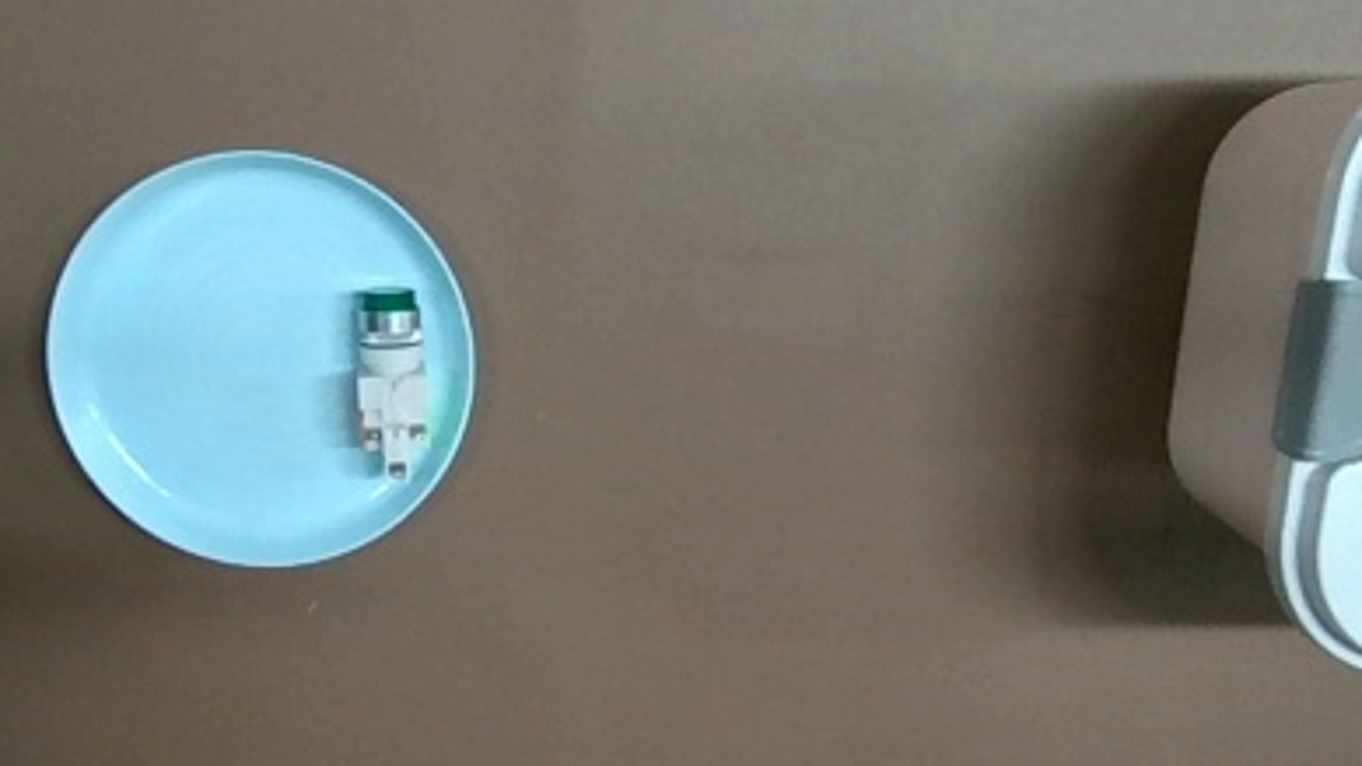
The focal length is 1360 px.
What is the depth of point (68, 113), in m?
0.574
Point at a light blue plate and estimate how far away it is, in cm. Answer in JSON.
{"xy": [204, 295], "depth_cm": 59.4}
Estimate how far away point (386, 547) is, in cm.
63.1
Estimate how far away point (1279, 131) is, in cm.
53.7
